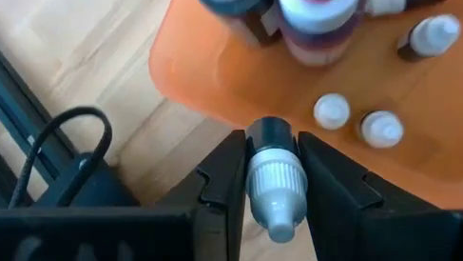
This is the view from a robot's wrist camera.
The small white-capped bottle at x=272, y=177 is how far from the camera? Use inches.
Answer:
3.1 in
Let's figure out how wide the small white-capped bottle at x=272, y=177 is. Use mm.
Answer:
17 mm
